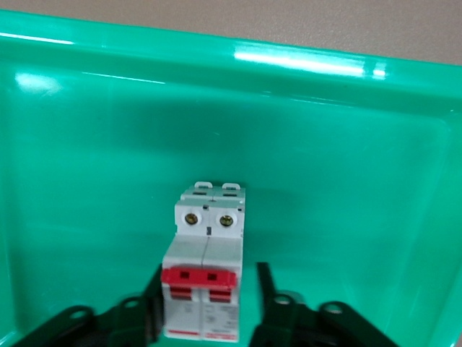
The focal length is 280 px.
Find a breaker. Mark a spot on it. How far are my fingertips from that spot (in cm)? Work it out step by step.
Where the fingertips would meet: at (214, 276), depth ≈ 16.4 cm
Breaker: at (203, 259), depth ≈ 12.4 cm
Forward = object depth − fingertip depth = 12.4 − 16.4 = -4.0 cm
Right of the fingertips ≈ -0.2 cm
Down from the fingertips ≈ -2.2 cm
Distance = √(forward² + right² + down²) = √((-4.0)² + (-0.2)² + (-2.2)²) = 4.6 cm
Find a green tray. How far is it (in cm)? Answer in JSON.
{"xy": [341, 144], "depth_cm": 16.5}
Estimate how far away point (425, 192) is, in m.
0.168
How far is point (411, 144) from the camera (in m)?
0.162
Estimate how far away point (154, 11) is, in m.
0.154
